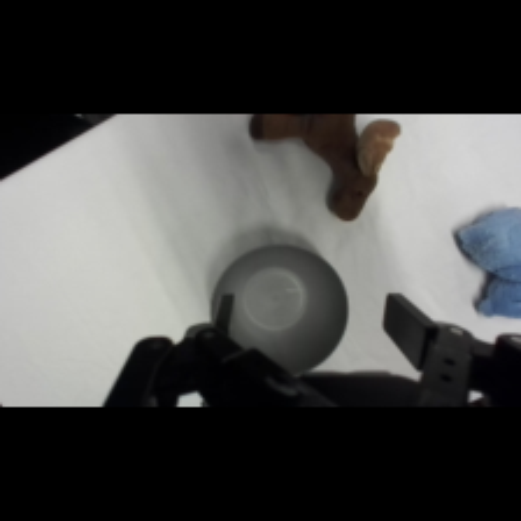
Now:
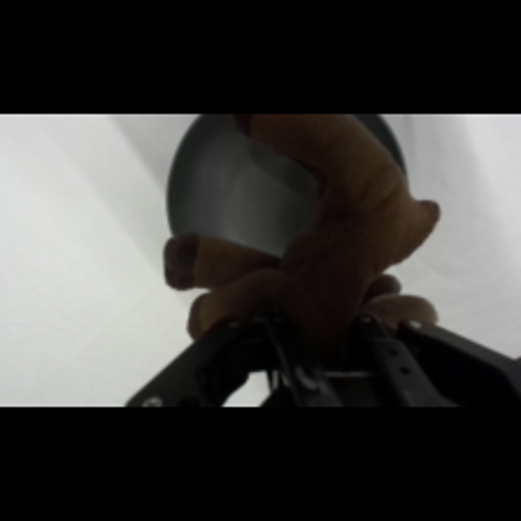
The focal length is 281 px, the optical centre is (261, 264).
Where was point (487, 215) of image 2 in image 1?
hidden
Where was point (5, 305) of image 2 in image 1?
[67, 344]
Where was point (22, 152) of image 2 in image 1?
[116, 247]
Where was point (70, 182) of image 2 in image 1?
[142, 269]
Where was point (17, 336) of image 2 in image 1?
[68, 367]
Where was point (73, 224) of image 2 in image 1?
[136, 295]
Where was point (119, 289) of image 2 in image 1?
hidden
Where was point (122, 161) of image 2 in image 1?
[179, 262]
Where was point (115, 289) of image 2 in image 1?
hidden
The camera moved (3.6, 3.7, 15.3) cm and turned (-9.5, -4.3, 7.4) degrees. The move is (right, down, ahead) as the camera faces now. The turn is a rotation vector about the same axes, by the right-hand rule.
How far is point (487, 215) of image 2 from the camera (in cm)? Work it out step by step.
Match in image 1: hidden, so can't triangulate
Depth ~ 26.1 cm
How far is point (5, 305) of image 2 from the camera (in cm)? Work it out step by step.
Match in image 1: (67, 344)
Lens distortion: small
Without the rotation = (67, 344) rotated by (9.5, 4.3, -7.4) degrees = (111, 314)
Parallax in x = 111 - 5 = 106 px
Pixels from centre = 111 - 261 = -150 px
Depth = (focal length * move right - pixels from centre * move ahead) / parallax = (281 * 3.6 - (-150) * 15.3) / 106 = (1011.6 - (-2295)) / 106 = 3306.6 / 106 = 31.2 cm
